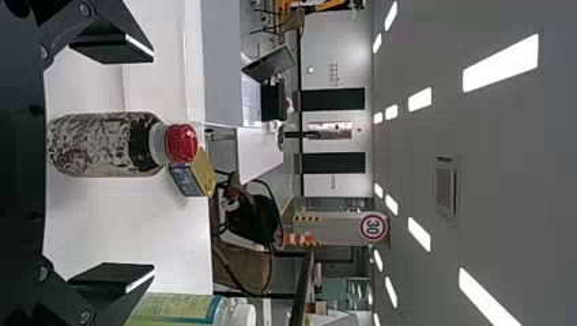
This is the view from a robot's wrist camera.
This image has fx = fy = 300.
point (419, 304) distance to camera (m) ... 4.64
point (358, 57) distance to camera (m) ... 6.72
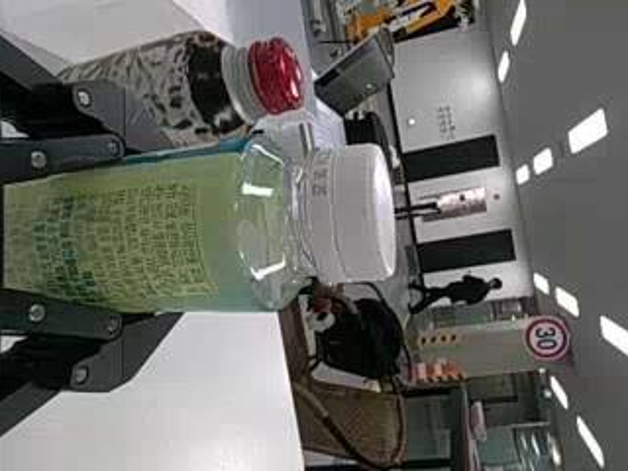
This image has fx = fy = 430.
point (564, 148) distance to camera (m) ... 4.71
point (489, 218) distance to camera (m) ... 6.70
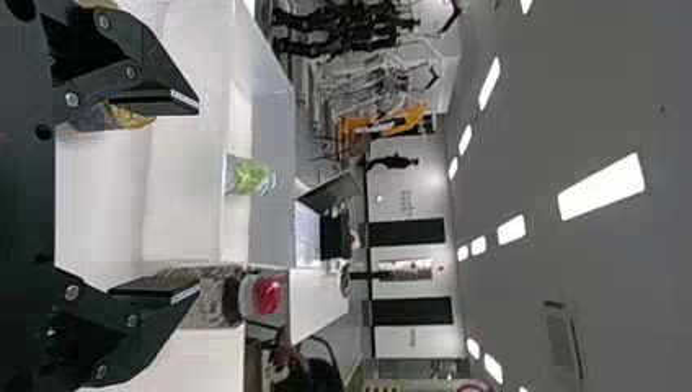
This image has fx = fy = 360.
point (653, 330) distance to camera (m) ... 2.33
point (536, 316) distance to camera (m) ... 4.01
